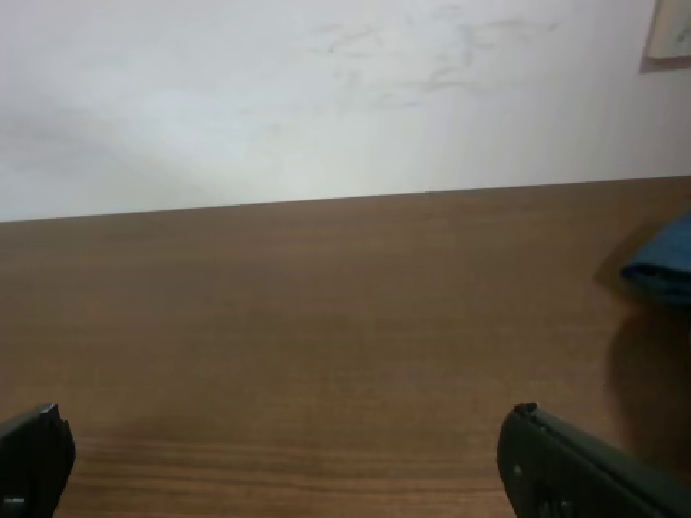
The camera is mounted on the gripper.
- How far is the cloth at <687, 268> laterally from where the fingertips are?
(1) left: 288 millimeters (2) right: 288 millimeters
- 2
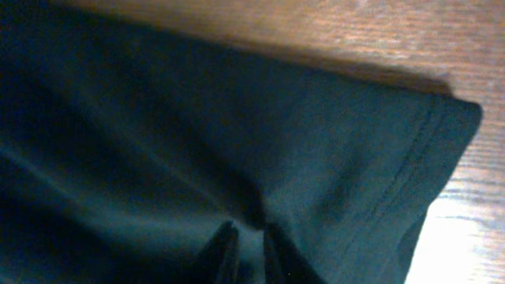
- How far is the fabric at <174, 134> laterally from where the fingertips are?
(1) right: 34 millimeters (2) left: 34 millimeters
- 2
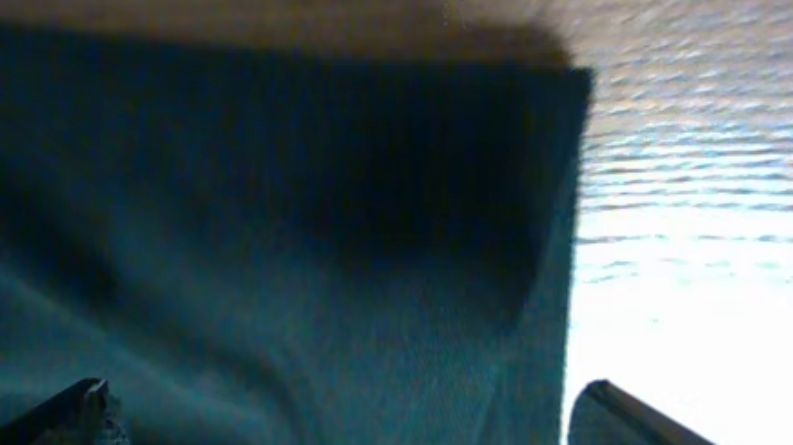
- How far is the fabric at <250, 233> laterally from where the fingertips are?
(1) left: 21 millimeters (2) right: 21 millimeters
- 1
